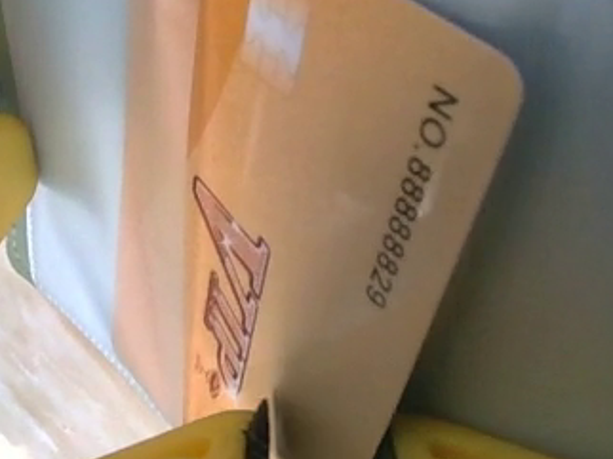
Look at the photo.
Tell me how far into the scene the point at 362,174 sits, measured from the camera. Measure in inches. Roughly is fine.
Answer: 3
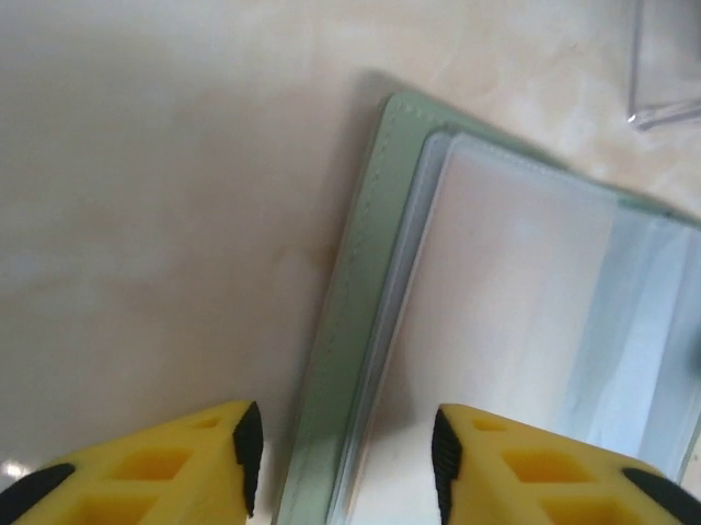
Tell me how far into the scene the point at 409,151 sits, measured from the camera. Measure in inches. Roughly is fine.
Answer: 4
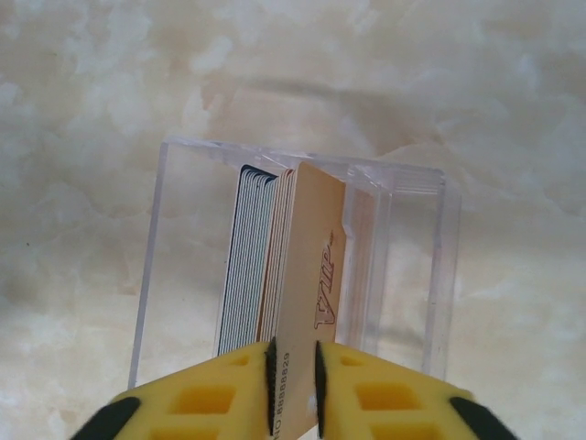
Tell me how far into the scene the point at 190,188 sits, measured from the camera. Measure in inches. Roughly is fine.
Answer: 8
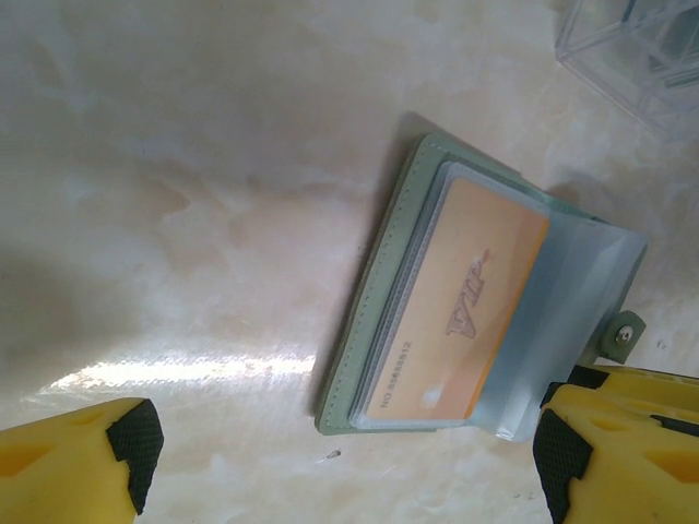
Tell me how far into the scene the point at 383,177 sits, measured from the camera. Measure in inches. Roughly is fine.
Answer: 5
